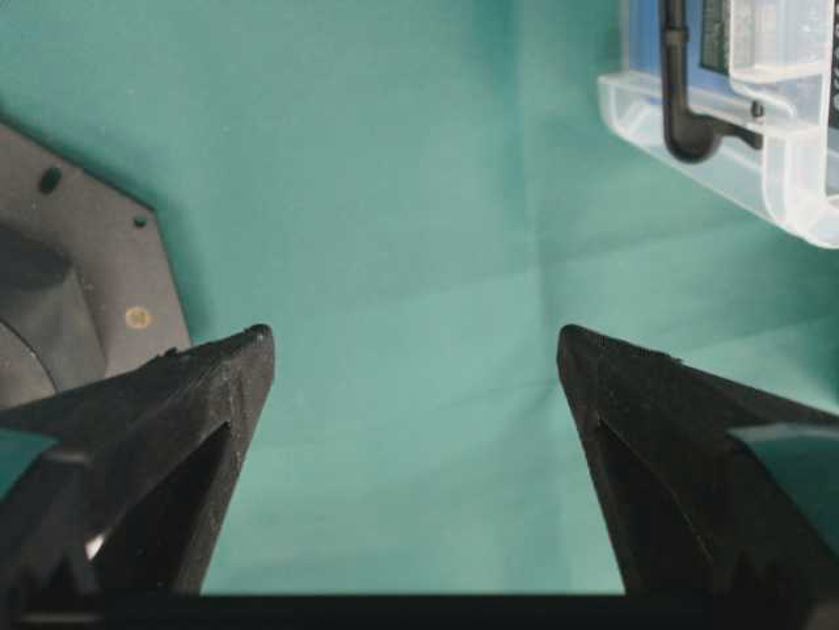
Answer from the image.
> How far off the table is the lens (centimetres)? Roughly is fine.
39 centimeters.
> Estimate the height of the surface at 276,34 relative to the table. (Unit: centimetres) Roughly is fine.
0 centimeters.
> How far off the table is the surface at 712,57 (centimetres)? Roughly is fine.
9 centimeters.
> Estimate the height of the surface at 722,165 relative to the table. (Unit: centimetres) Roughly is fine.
11 centimeters.
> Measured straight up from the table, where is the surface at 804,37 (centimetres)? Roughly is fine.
16 centimeters.
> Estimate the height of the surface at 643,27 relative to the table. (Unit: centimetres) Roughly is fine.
2 centimeters.
